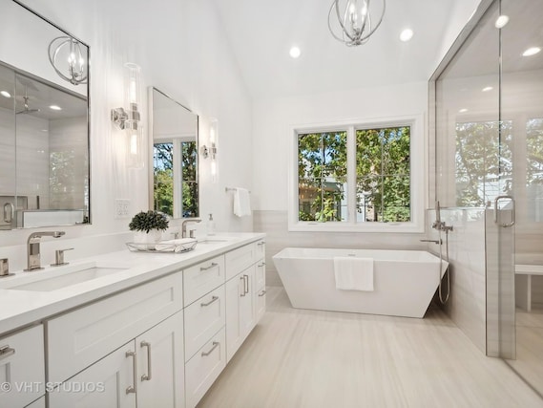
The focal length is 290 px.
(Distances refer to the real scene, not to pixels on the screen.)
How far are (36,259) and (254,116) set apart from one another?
322cm

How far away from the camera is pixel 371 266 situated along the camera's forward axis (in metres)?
2.72

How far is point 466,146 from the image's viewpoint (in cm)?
250

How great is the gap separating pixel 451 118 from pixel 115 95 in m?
2.88

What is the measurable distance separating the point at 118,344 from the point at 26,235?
663 millimetres

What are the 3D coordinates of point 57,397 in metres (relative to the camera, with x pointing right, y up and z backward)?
(-0.55, -0.49, -0.75)

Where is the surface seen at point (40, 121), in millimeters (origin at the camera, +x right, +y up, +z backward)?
(-1012, 360, -1292)

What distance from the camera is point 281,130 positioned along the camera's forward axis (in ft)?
12.7

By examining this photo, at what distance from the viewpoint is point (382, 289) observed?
2.78m

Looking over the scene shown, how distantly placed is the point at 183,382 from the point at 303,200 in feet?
9.40

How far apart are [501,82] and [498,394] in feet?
6.39

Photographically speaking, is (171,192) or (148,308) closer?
(148,308)

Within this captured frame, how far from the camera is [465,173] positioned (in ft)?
8.18

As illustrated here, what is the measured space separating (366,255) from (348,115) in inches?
68.4

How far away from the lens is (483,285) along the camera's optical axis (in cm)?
213

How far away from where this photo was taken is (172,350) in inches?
49.0

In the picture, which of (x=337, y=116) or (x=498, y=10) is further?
(x=337, y=116)

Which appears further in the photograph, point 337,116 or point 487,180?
point 337,116

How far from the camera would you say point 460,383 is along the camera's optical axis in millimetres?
1754

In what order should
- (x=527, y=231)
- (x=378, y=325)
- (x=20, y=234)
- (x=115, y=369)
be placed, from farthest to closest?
(x=378, y=325), (x=527, y=231), (x=20, y=234), (x=115, y=369)

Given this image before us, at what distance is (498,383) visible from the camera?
175cm

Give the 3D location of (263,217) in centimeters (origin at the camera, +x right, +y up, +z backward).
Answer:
(-10, -18, -390)

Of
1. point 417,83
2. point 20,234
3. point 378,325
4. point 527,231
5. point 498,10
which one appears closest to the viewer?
point 20,234
